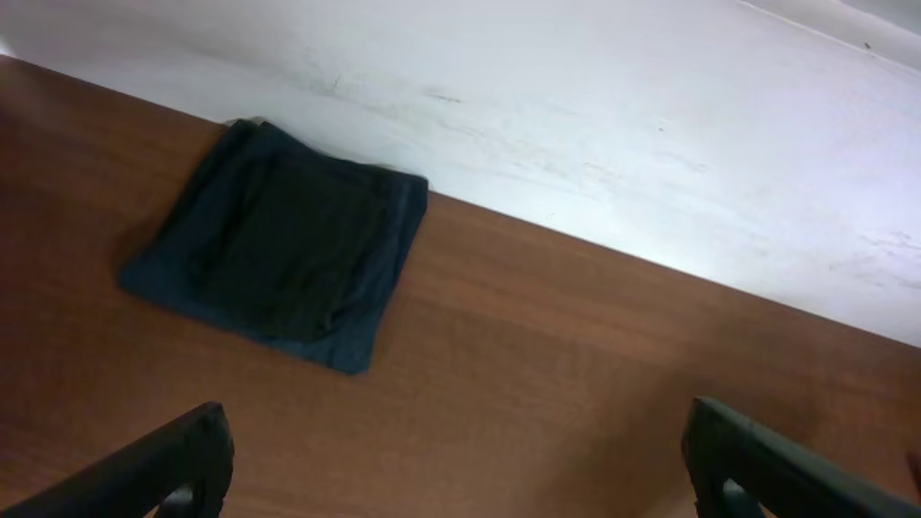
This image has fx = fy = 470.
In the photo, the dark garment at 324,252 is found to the left of the gripper.
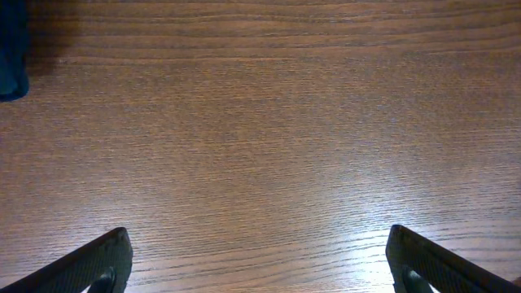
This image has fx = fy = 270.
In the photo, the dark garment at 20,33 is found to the left of the gripper.
